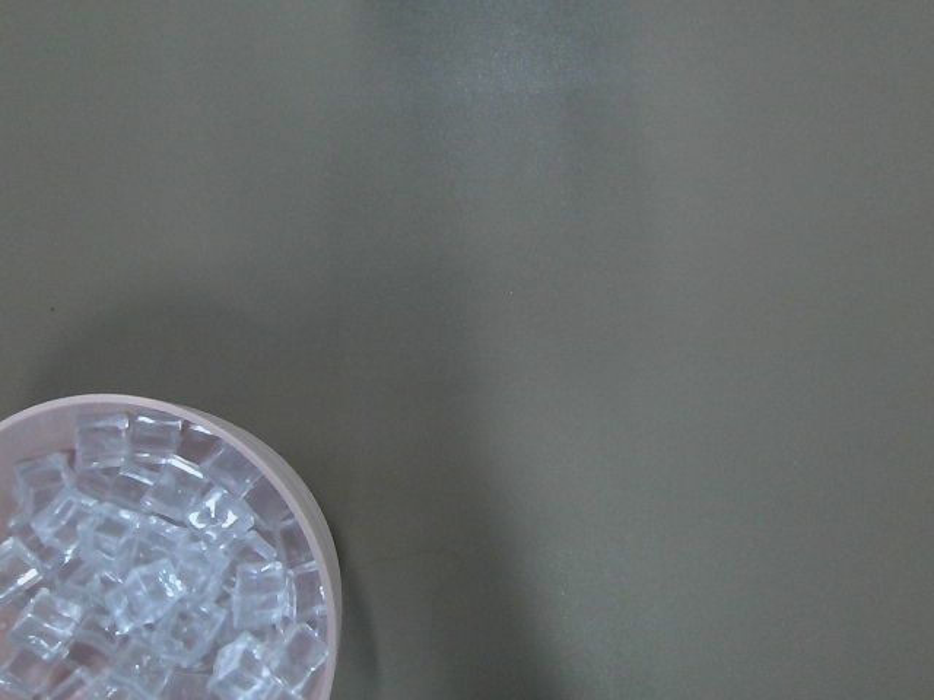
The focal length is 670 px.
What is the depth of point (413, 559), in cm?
37.6
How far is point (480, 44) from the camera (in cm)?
37.1
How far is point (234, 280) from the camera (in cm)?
38.2
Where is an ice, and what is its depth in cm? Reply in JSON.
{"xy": [44, 630], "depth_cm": 33.1}
